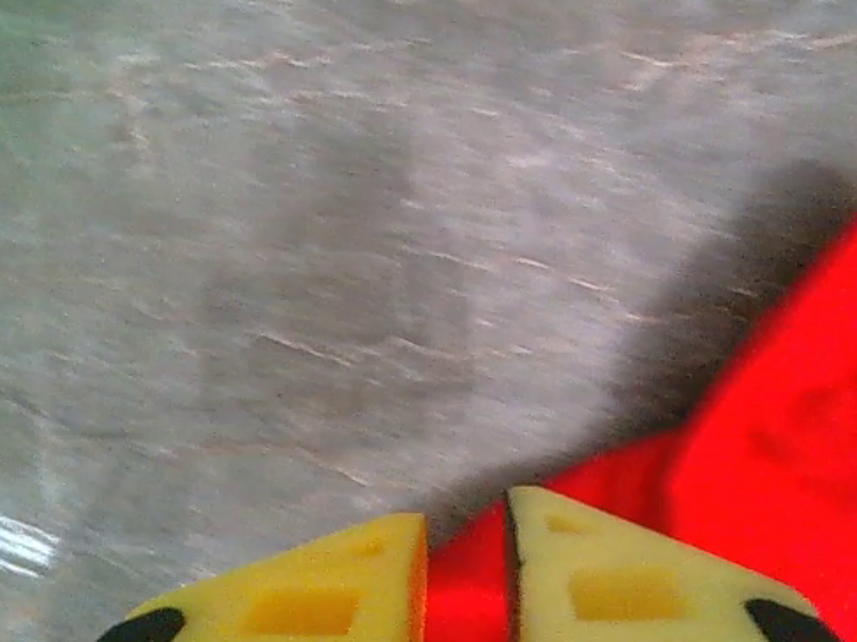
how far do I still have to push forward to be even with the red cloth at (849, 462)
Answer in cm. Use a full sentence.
For the fingertips to be even with the red cloth at (849, 462), the arm must advance 3.7 cm.
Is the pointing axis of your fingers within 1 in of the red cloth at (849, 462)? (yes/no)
no
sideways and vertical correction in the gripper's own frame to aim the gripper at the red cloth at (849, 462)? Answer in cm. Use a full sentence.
The alignment correction needed for the red cloth at (849, 462) in the gripper's frame is 7.5 cm to the right and 2.1 cm down.
